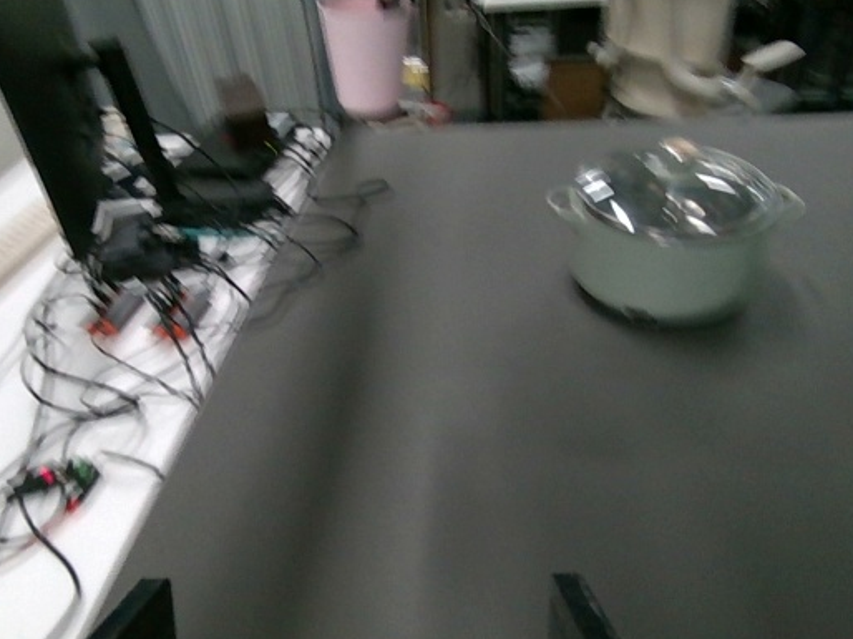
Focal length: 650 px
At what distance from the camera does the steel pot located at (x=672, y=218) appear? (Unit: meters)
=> About 0.76 m from the camera.
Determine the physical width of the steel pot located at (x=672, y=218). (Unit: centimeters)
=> About 26 cm, judging by the image.
